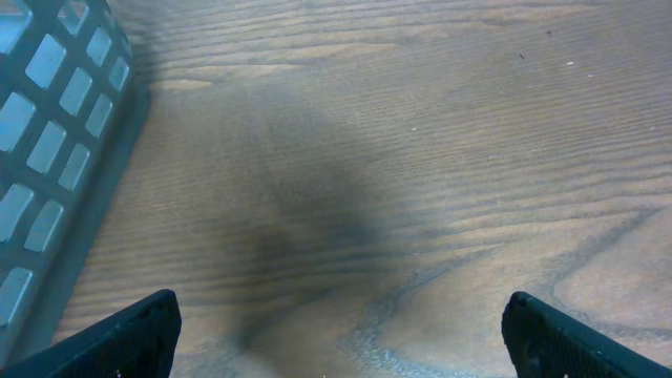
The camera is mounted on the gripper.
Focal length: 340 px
Please tell me the depth of point (280, 122) as seen from the camera. [centimetres] Just the number.
Answer:
26.3
I'm checking: point (288, 149) further than 11 centimeters from the camera? Write 1 for yes and 0 for no.
Answer:
1
Distance of point (224, 215) from the lens (centimetres)? Just the number.
Answer:
23.4
Does point (197, 35) lie beyond 60 centimeters of the camera? Write 1 for yes and 0 for no.
Answer:
0
How far does point (244, 323) lie from the point of view of this shot (centimetres)? Just the number.
Answer:
20.5
Let me know the depth of point (497, 40). [centimetres] Just the number.
Answer:
28.8
What is the Euclidean distance between point (497, 40) and point (288, 149) (centimetres)? Just the number.
Answer:
20.1
Distance of point (224, 215) relative to point (197, 35) (centimetres)? Just the number.
Answer:
17.8
